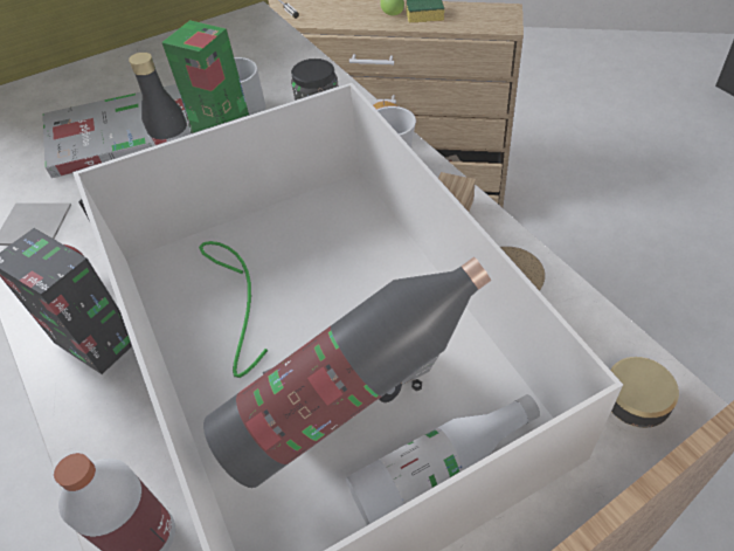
Find the depth of the can at pixel x=644, y=392. (in centimetres) 73.1 cm.
Which sits closer to the camera, the point at x=115, y=288 or the book at pixel x=96, y=132, in this frame? The point at x=115, y=288.
Tell me the distance from the viewpoint to the bottle at pixel x=434, y=459. (in centimetres) 67.5 cm.
Depth check: is the point at x=240, y=32 in front of the point at x=85, y=371 from the camera's point of view? No.
From where this photo was taken, how far away is the point at x=694, y=152? (in centimetres) 239.6 cm.
How far does the point at x=205, y=341 lie from the point of view of this shot? (in centimetres) 87.5 cm.
Report the depth value at the point at x=147, y=77. (in centimetres) 92.5 cm.
At what distance from the camera does the point at x=360, y=197 appear? (in centimetres) 103.8 cm.
